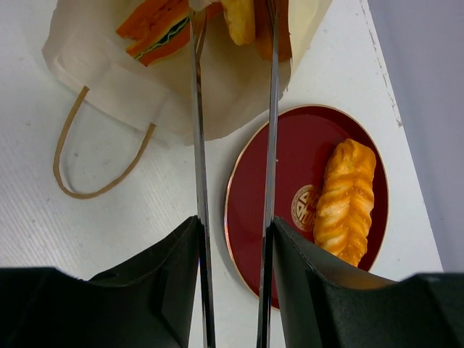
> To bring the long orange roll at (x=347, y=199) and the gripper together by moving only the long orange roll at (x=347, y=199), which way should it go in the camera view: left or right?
Left.
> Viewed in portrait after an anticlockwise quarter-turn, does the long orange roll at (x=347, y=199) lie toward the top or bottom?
Top.
